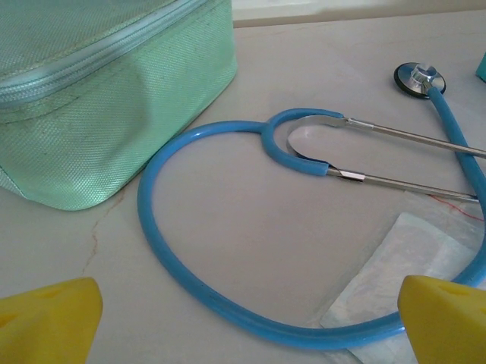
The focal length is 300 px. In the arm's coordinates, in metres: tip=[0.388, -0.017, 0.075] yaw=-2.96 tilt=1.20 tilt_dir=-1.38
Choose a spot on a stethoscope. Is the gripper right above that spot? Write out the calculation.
Stethoscope: pixel (419, 80)
Going straight down, the gripper lands at: (250, 345)
Error right in the picture ≈ 0.152 m
Error up in the picture ≈ 0.205 m
Picture right, in the arm's axes = (cos(yaw), sin(yaw)) = (cos(-2.96), sin(-2.96)) = (-0.984, -0.181)
Picture up, in the arm's axes = (-sin(yaw), cos(yaw)) = (0.181, -0.984)
Move = error right × picture right + error up × picture up = 0.152 × (-0.984, -0.181) + 0.205 × (0.181, -0.984) = (-0.112, -0.229) m
Goal = tip + move = (0.388, -0.017) + (-0.112, -0.229) = (0.276, -0.246) m
Distance to move = √((-0.112)² + (-0.229)²) = 0.255 m
Lined up (within 0.02 m)? 0.255 ≥ 0.02, so no
